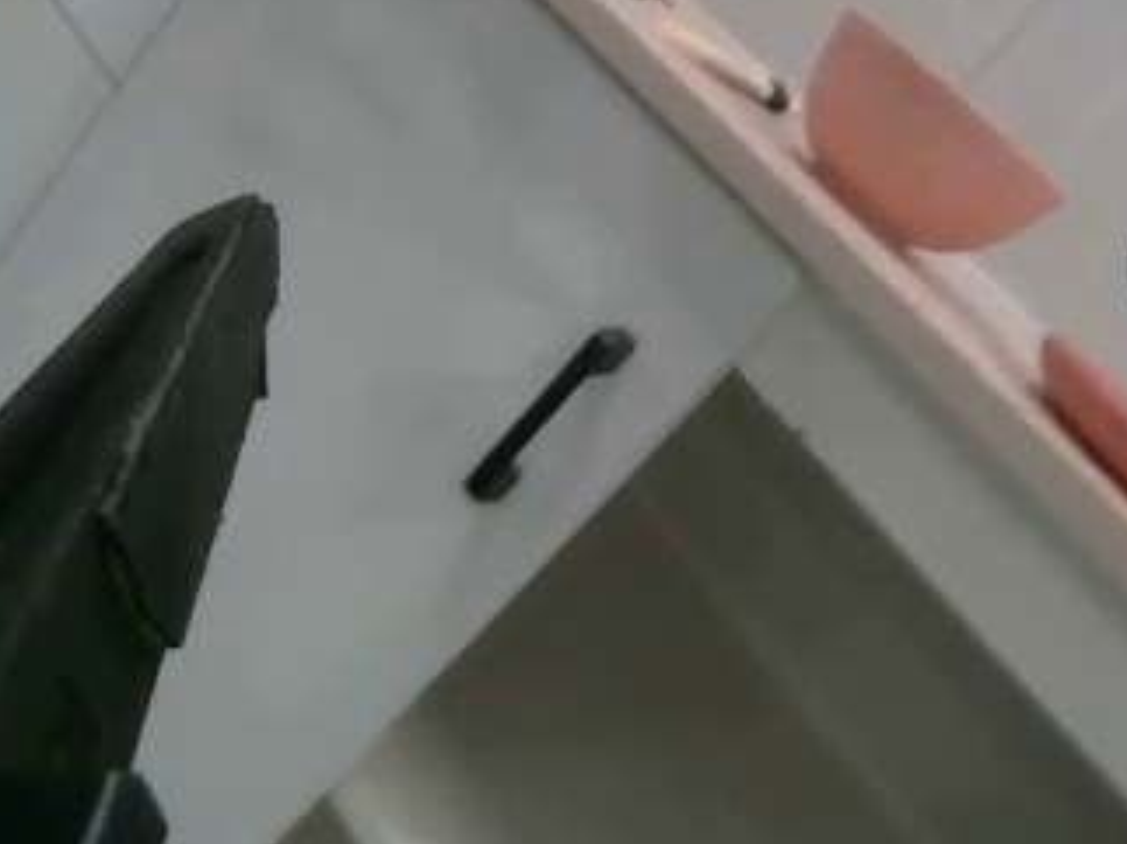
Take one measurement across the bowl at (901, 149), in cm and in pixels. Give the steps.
Physical size ≈ 11.8 cm
Opposite edges: (817, 71), (999, 240)
Size in the image = √((999 − 817)² + (240 − 71)²) = 248 px
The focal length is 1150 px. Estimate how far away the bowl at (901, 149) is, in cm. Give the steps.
Distance from the camera = focal length × physical size ÷ size in the image = 1150 × 11.8 ÷ 248 = 54.7 cm
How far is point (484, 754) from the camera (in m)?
0.688
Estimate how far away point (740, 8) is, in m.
1.114
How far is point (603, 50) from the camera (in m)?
0.493
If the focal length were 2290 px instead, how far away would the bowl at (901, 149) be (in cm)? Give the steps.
Distance from the camera = focal length × physical size ÷ size in the image = 2290 × 11.8 ÷ 248 = 109.0 cm
